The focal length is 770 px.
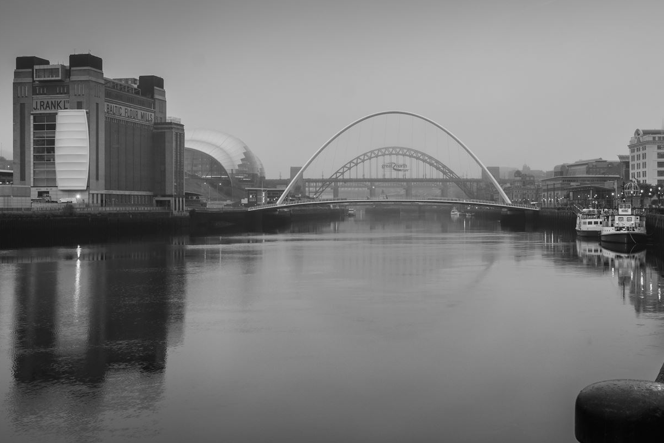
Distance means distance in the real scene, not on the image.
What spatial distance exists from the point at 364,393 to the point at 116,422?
4.66 m

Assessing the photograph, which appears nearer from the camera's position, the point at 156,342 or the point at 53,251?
the point at 156,342

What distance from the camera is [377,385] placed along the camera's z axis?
15.8 meters

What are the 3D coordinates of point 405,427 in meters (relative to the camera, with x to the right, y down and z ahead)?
(1.21, 3.38, 12.68)

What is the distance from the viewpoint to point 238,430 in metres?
12.7

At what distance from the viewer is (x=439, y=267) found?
47.7 meters

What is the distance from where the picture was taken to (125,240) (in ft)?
258

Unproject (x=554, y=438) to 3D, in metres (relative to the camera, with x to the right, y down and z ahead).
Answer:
(3.48, 3.40, 12.02)

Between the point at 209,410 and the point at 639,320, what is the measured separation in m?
16.0

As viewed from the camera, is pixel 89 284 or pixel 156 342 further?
pixel 89 284

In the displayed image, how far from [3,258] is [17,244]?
647 inches

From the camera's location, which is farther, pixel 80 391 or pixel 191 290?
pixel 191 290

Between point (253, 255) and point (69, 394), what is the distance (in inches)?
1687

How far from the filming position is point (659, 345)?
20.0 m

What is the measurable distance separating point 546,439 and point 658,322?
13.9 m

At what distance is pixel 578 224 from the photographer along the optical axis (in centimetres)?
7626

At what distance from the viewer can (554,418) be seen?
1319 centimetres

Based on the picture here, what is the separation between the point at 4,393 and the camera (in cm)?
1523

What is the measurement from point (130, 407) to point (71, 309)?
1435cm

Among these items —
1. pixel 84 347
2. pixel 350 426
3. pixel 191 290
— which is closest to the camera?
pixel 350 426

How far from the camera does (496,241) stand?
78.7 meters

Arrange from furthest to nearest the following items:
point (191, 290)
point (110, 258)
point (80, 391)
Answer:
point (110, 258) → point (191, 290) → point (80, 391)

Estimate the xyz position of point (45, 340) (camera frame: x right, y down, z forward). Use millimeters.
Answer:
(-7794, 3239, 21320)
